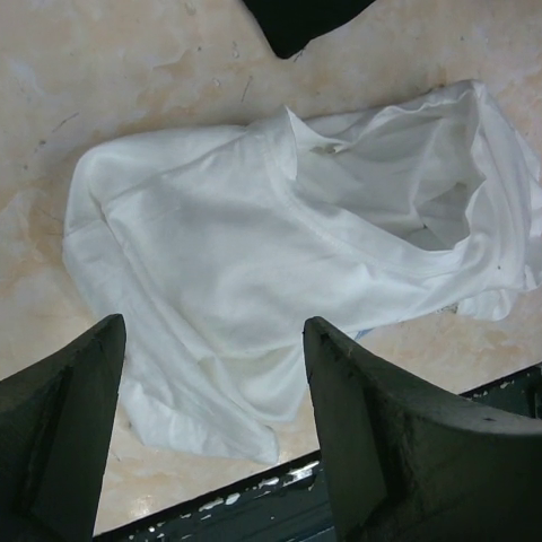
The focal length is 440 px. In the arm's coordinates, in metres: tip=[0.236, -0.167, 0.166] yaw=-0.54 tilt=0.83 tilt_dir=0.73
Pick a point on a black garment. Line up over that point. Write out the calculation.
Black garment: pixel (290, 23)
Going straight down, the gripper lands at: (161, 291)
Offset right in the picture ≈ 0.098 m
Offset up in the picture ≈ 0.174 m
Picture right, in the arm's axes = (cos(yaw), sin(yaw)) = (cos(-0.54), sin(-0.54)) = (0.858, -0.514)
Picture up, in the arm's axes = (-sin(yaw), cos(yaw)) = (0.514, 0.858)
Move = offset right × picture right + offset up × picture up = 0.098 × (0.858, -0.514) + 0.174 × (0.514, 0.858) = (0.174, 0.099) m
New position = tip + move = (0.236, -0.167) + (0.174, 0.099) = (0.410, -0.068) m
Length of the move = √(0.174² + 0.099²) = 0.200 m
Lined up before the move (within 0.02 m)? 0.200 ≥ 0.02, so no
